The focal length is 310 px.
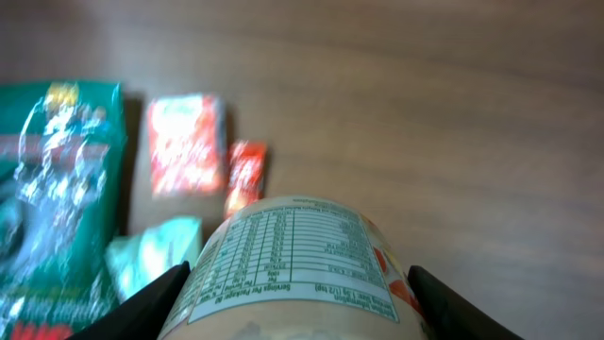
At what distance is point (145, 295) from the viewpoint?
0.233ft

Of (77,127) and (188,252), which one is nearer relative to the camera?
(188,252)

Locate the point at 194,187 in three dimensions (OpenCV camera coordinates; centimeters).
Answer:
(-8.1, 1.4, 23.8)

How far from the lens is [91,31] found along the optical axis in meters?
0.272

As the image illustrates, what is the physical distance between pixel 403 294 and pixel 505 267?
243mm

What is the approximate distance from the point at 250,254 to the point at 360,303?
2.7 centimetres

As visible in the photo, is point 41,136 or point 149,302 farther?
point 41,136

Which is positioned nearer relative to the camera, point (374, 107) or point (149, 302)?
point (149, 302)

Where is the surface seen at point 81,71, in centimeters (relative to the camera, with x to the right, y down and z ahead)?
(-19.4, -8.7, 27.1)

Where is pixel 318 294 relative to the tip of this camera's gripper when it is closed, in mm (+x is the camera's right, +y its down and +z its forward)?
(4, -10, -35)

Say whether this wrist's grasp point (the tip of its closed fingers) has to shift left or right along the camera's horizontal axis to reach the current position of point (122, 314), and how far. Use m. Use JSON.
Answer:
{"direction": "left", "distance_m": 0.036}

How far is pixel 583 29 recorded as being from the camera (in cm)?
26.6

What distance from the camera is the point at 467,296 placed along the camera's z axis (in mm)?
255

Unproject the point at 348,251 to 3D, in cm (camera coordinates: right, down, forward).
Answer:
(1.2, 2.0, 7.4)

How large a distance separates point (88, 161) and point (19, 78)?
4.37 inches

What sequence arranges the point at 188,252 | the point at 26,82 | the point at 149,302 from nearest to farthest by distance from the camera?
the point at 149,302 → the point at 188,252 → the point at 26,82

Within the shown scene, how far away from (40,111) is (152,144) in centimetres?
9.9

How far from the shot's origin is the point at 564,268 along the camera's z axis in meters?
0.255

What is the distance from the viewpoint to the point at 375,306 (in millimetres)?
61

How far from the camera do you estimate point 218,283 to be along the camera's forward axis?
67mm

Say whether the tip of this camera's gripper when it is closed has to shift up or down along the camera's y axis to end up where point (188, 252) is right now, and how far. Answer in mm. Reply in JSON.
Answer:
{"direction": "down", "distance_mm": 27}

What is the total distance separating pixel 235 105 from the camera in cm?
26.7

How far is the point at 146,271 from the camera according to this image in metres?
0.226

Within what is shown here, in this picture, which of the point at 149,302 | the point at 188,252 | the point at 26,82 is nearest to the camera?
the point at 149,302

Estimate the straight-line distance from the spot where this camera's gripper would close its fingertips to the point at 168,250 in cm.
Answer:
16.6

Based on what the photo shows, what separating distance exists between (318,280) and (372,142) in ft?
0.703

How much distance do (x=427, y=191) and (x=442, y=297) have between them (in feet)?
0.666
